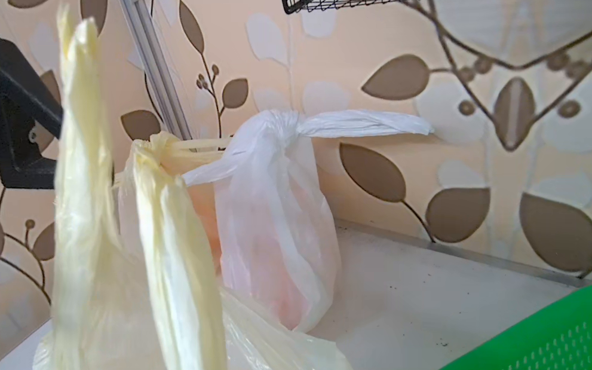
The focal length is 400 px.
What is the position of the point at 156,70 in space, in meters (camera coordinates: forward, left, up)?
(0.806, 0.286, 0.216)

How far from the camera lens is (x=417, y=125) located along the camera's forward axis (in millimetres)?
498

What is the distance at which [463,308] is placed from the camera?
50.6 cm

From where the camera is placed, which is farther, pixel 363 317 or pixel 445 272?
pixel 445 272

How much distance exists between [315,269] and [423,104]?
0.770 ft

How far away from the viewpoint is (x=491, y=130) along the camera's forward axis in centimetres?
52.4

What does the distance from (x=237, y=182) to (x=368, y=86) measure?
21.5cm

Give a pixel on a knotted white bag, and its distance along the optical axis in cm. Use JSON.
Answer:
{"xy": [276, 213], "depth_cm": 46.1}

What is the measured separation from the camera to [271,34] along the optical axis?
63.2 cm

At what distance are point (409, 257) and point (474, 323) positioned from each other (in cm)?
12.4

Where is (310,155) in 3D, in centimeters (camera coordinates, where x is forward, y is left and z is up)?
(54.3, -1.4, 3.3)

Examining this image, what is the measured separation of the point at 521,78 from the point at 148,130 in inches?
24.92

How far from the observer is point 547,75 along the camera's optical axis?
1.550 feet

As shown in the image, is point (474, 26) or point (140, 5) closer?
point (474, 26)

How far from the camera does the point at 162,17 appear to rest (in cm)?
75.3

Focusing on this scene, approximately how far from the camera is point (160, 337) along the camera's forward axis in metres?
0.092

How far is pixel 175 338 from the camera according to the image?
9.0cm

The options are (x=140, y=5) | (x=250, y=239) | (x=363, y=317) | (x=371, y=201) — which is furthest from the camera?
(x=140, y=5)
